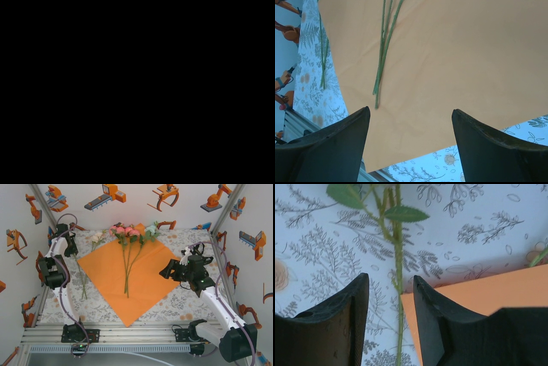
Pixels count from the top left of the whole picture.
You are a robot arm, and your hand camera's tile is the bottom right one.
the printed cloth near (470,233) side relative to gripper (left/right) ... Right.
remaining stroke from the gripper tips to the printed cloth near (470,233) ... 4.3 cm.
